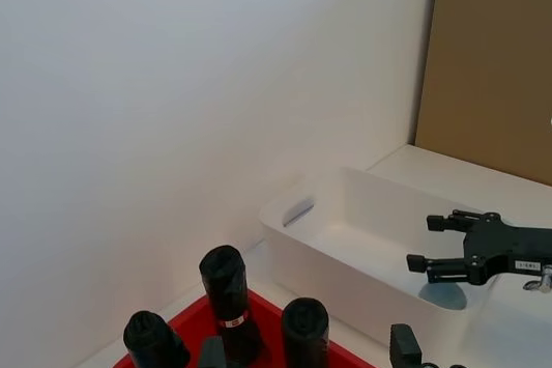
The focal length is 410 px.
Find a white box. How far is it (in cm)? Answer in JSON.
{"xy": [343, 231], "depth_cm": 69.6}
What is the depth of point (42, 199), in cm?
40.5
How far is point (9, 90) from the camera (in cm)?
35.3
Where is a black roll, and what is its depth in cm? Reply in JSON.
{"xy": [306, 314], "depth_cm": 35.0}
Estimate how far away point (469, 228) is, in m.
0.44
